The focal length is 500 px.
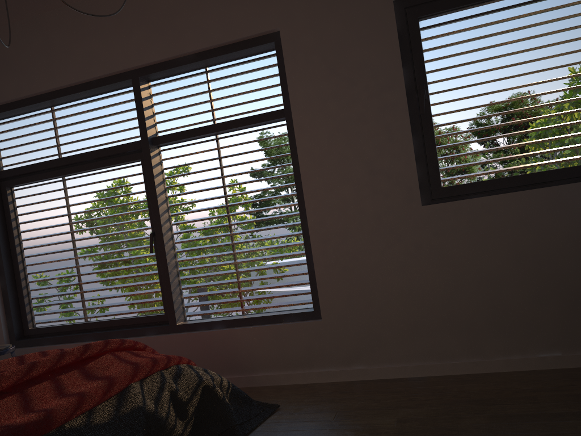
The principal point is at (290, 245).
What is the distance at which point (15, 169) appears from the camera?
13.3ft

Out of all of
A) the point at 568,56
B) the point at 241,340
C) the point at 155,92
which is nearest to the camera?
the point at 568,56

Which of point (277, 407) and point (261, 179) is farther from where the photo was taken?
point (261, 179)

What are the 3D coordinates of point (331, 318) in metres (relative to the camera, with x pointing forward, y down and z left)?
(3.31, 0.48, -0.27)

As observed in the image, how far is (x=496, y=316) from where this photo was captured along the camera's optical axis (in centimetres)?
303

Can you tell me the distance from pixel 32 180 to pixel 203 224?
59.6 inches

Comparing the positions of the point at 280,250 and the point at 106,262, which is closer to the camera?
the point at 280,250

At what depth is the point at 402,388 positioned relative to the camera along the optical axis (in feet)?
9.85

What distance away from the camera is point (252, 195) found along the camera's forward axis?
11.8ft

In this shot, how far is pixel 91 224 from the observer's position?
3.97 metres

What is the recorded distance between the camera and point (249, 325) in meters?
3.53

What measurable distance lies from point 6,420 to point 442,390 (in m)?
2.18

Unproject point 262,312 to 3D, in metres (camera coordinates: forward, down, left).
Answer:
(3.63, 0.48, 0.20)

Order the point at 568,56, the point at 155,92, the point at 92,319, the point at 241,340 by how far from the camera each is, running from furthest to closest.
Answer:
1. the point at 92,319
2. the point at 155,92
3. the point at 241,340
4. the point at 568,56

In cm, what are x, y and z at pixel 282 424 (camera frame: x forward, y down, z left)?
(272, 97, 4)

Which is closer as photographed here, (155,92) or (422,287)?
(422,287)

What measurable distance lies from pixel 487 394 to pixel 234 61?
270 centimetres

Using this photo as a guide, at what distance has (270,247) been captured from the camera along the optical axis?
3579mm

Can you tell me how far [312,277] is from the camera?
3.38 meters

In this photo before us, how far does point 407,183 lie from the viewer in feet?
10.2

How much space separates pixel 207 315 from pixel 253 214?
835 mm

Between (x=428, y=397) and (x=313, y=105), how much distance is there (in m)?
1.91

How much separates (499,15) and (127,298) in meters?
3.22
